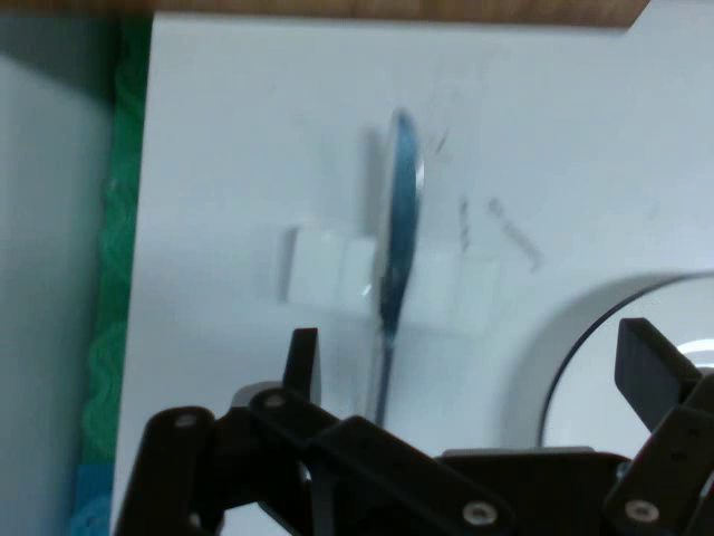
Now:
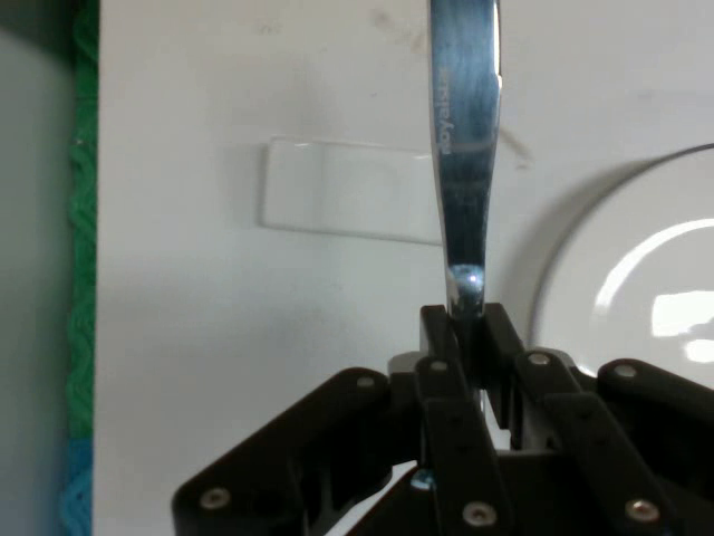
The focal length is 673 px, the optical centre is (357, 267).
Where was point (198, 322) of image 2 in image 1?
[218, 388]
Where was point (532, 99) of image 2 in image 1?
[547, 206]
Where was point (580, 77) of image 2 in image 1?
[594, 189]
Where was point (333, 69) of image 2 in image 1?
[362, 163]
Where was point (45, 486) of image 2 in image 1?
[56, 510]
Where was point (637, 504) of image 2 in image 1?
on the gripper
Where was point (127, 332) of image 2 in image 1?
[152, 392]
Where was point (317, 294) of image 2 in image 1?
[332, 371]
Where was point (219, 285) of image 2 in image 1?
[240, 355]
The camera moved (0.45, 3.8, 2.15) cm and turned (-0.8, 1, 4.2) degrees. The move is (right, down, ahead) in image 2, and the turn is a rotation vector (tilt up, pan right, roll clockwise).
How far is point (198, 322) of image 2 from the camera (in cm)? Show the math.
Match in image 1: (218, 388)
Lens distortion: small
With the camera's turn undone = (218, 388) rotated by (0.8, -1, -4.2) degrees = (215, 389)
Disparity in y = 389 − 322 = 67 px
Pixels from centre = 389 − 267 = 122 px
Depth = (focal length × move down − pixels from centre × move ahead) ÷ disparity = (673 × 3.8 − 122 × 2.15) ÷ 67 = (2557.4 − 262.3) ÷ 67 = 2295.1 ÷ 67 = 34.3 cm
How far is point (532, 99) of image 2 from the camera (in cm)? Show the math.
Match in image 1: (547, 206)
Lens distortion: small
With the camera's turn undone = (547, 206) rotated by (0.8, -1, -4.2) degrees = (529, 184)
Disparity in y = 184 − 99 = 85 px
Pixels from centre = 184 − 267 = -83 px
Depth = (focal length × move down − pixels from centre × move ahead) ÷ disparity = (673 × 3.8 − (-83) × 2.15) ÷ 85 = (2557.4 − (-178.45)) ÷ 85 = 2735.85 ÷ 85 = 32.2 cm
